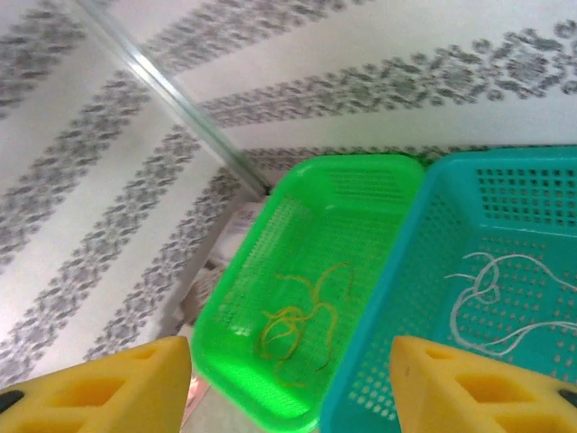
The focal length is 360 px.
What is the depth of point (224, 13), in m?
0.443
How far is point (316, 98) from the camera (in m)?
0.493
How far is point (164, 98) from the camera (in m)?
0.675
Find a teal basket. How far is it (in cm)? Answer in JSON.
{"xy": [503, 202], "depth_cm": 41.8}
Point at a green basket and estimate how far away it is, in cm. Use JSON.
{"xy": [329, 221], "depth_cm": 62.3}
